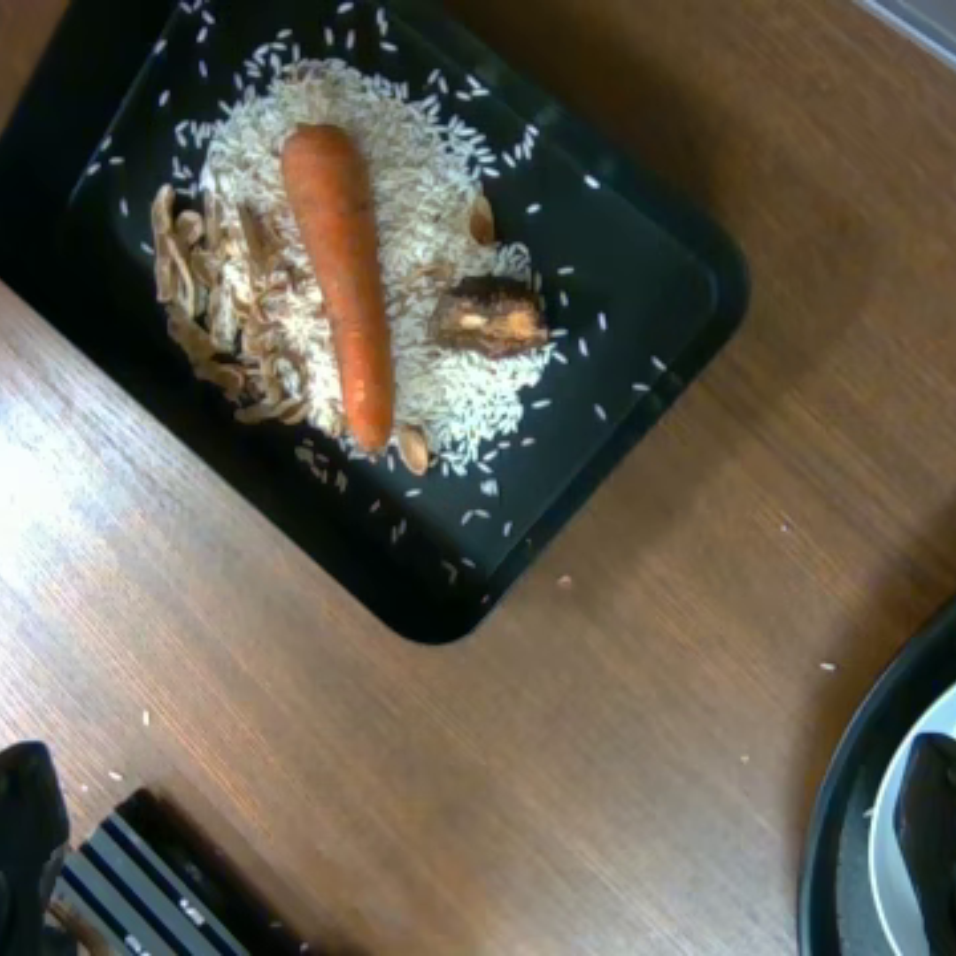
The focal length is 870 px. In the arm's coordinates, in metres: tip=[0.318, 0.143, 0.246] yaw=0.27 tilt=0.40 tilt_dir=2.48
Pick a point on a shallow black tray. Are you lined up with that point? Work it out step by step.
Shallow black tray: pixel (88, 155)
Spot straight below the gripper: (645, 480)
Error right in the image: about -0.242 m
Error up in the image: about 0.132 m
Image right, in the arm's axes = (cos(yaw), sin(yaw)) = (cos(0.27), sin(0.27)) = (0.964, 0.267)
Image up, in the arm's axes = (-sin(yaw), cos(yaw)) = (-0.267, 0.964)
Move = error right * image right + error up * image up = -0.242 * (0.964, 0.267) + 0.132 * (-0.267, 0.964) = (-0.269, 0.063) m
Goal = tip + move = (0.318, 0.143) + (-0.269, 0.063) = (0.049, 0.206) m
Length of the move = sqrt((-0.269)^2 + 0.063^2) = 0.276 m
Lined up (within 0.02 m)? 0.276 >= 0.02, so no
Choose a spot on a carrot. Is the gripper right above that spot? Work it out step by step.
Carrot: pixel (322, 168)
Spot straight below the gripper: (645, 480)
Error right in the image: about -0.120 m
Error up in the image: about 0.115 m
Image right, in the arm's axes = (cos(yaw), sin(yaw)) = (cos(0.27), sin(0.27)) = (0.964, 0.267)
Image up, in the arm's axes = (-sin(yaw), cos(yaw)) = (-0.267, 0.964)
Move = error right * image right + error up * image up = -0.120 * (0.964, 0.267) + 0.115 * (-0.267, 0.964) = (-0.146, 0.079) m
Goal = tip + move = (0.318, 0.143) + (-0.146, 0.079) = (0.172, 0.222) m
Length of the move = sqrt((-0.146)^2 + 0.079^2) = 0.166 m
Lined up (within 0.02 m)? 0.166 >= 0.02, so no
